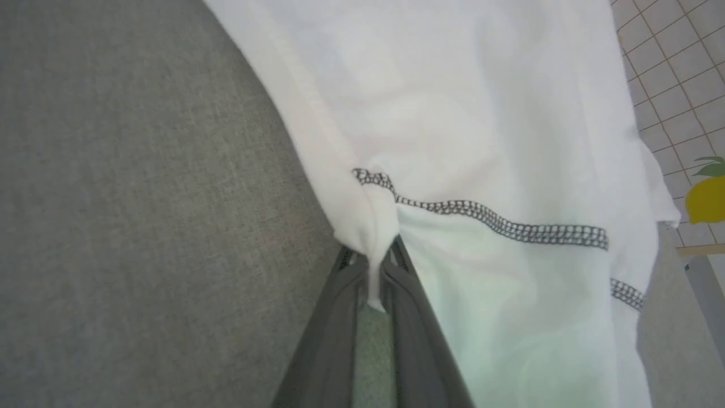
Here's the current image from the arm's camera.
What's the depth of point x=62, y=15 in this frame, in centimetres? 9.5 centimetres
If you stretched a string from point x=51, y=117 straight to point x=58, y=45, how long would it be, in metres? 0.030 metres
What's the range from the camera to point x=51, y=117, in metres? 0.087 metres
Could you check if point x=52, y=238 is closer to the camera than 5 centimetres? no
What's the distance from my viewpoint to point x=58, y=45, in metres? 0.092 metres
